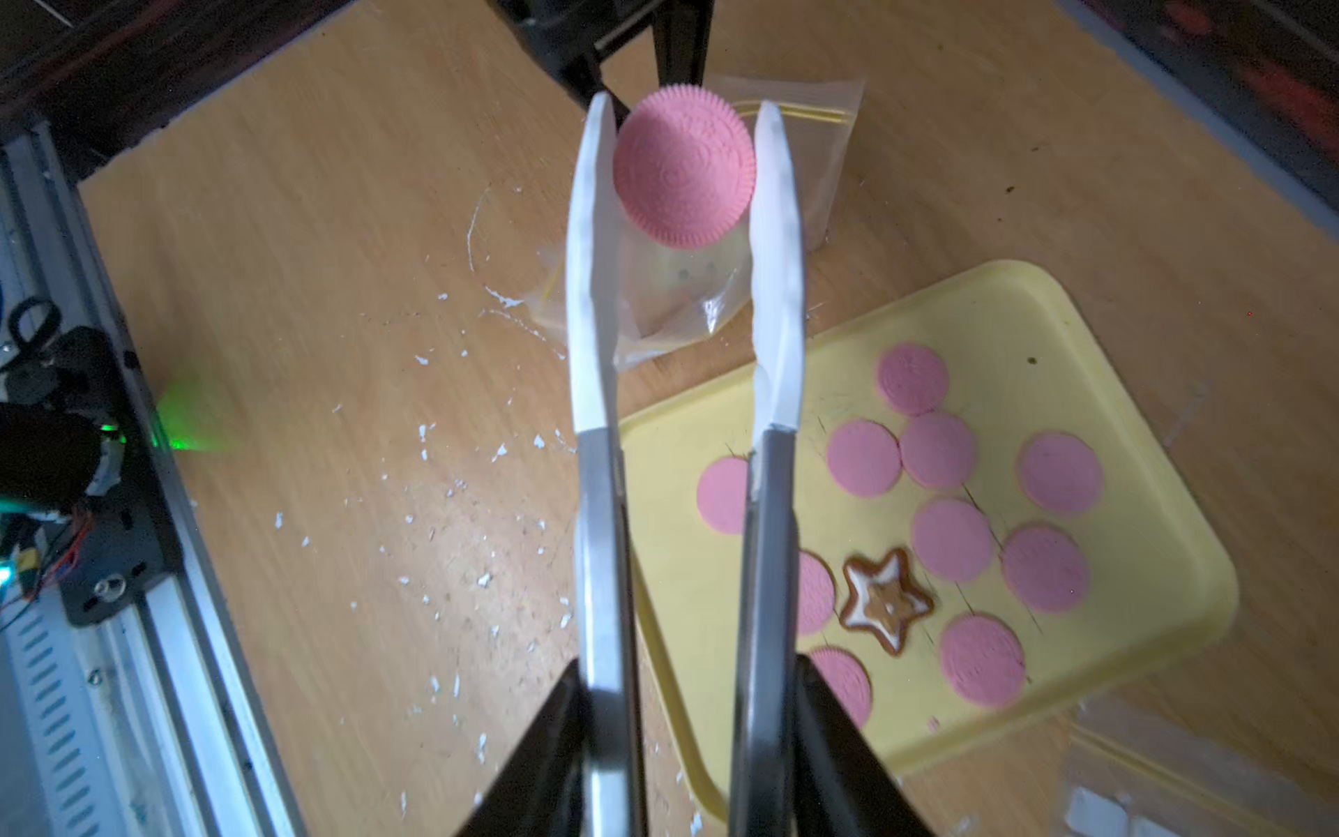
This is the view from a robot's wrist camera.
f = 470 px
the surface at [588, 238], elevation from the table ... 208 millimetres.
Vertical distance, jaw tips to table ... 189 millimetres.
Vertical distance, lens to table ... 293 millimetres.
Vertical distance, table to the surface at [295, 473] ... 0 millimetres.
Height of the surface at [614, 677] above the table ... 211 millimetres.
